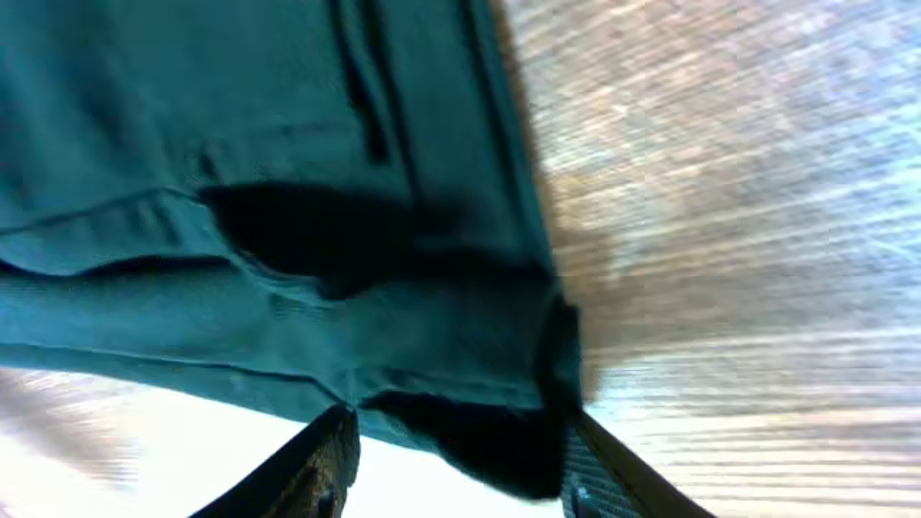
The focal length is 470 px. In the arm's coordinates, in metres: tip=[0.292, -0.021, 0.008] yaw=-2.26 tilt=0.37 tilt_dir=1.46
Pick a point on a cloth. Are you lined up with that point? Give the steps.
Cloth: pixel (277, 249)
Going straight down, the gripper lands at: (458, 419)
Gap right in the picture ≈ -0.042 m
Gap up in the picture ≈ 0.029 m
Picture right, in the arm's axes = (cos(yaw), sin(yaw)) = (cos(-2.26), sin(-2.26)) = (-0.636, -0.772)
Picture up, in the arm's axes = (-sin(yaw), cos(yaw)) = (0.772, -0.636)
Move = gap right × picture right + gap up × picture up = -0.042 × (-0.636, -0.772) + 0.029 × (0.772, -0.636) = (0.049, 0.014) m
Goal = tip + move = (0.292, -0.021) + (0.049, 0.014) = (0.341, -0.007) m
Length of the move = √(0.049² + 0.014²) = 0.051 m
Lined up (within 0.02 m)? 0.051 ≥ 0.02, so no
